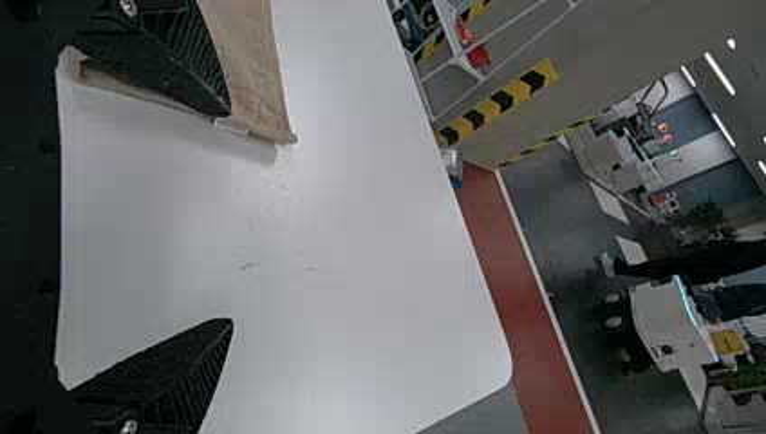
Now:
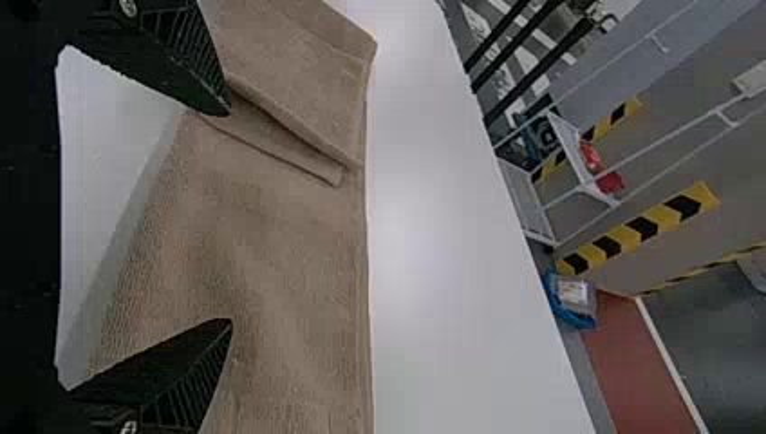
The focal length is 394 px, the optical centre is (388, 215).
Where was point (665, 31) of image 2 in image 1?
out of view
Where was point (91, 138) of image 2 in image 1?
out of view
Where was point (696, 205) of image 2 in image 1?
[542, 79]
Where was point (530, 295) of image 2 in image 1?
[394, 54]
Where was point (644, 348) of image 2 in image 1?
[498, 207]
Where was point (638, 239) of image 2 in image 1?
[498, 111]
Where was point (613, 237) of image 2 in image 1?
[479, 110]
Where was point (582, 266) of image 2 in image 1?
[454, 138]
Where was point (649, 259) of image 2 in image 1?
[506, 130]
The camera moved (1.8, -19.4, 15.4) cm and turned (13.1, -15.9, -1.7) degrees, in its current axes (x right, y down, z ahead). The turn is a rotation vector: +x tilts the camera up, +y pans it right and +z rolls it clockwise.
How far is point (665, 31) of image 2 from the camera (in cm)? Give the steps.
Same point in image 1: out of view, so can't triangulate
Estimated depth ~ 196.5 cm
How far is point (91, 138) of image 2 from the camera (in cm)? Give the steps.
Same point in image 1: out of view, so can't triangulate
Estimated depth ~ 25.6 cm
